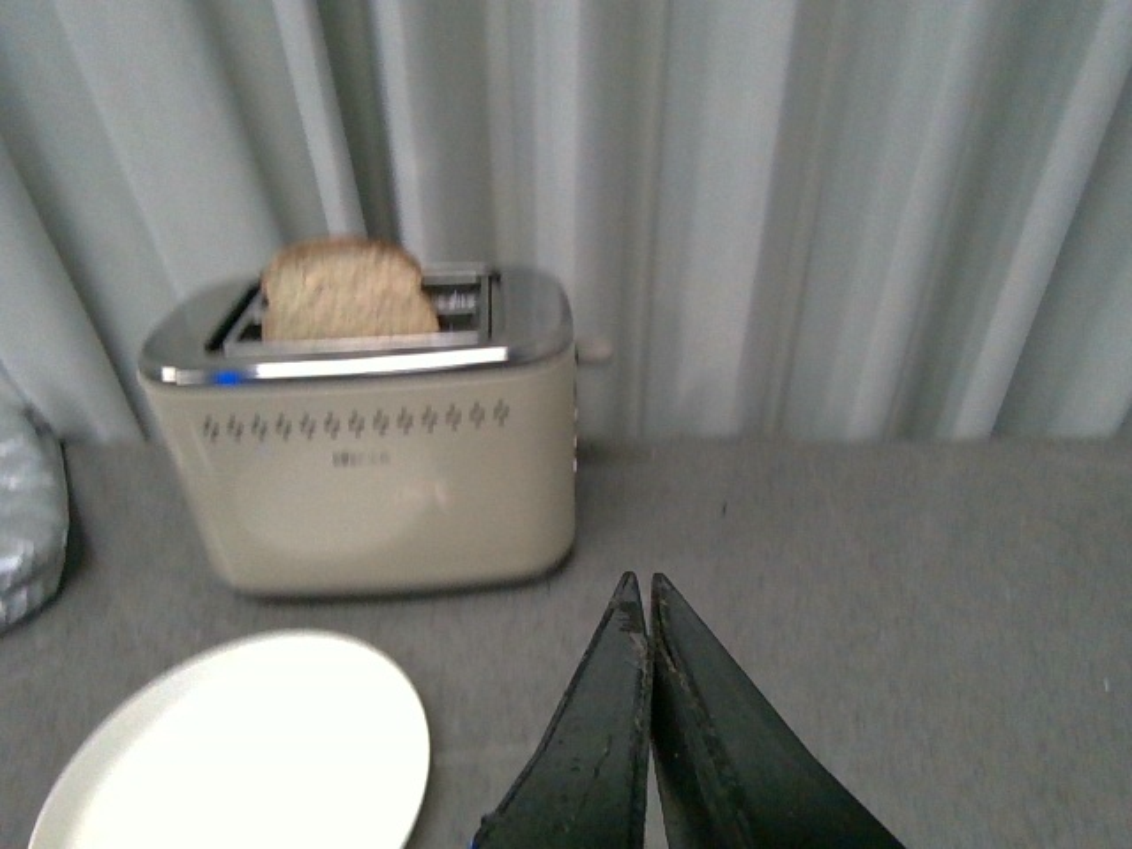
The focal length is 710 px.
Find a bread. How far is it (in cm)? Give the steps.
Location: (328, 287)
Opposite edges: (264, 293), (420, 283)
Size in pixels = sqrt((420 - 264)**2 + (293 - 283)**2) = 156 px
Real size ~ 8.9 cm
Depth = focal length * real size / size in pixels = 710 * 8.9 / 156 = 40.5 cm
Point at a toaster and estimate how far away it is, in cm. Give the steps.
Location: (398, 464)
Opposite edges: (169, 449), (576, 416)
Size in pixels = sqrt((576 - 169)**2 + (449 - 416)**2) = 408 px
Real size ~ 23.4 cm
Depth = focal length * real size / size in pixels = 710 * 23.4 / 408 = 40.7 cm
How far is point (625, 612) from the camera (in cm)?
8.8
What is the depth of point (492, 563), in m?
0.456
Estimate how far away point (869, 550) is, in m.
0.512
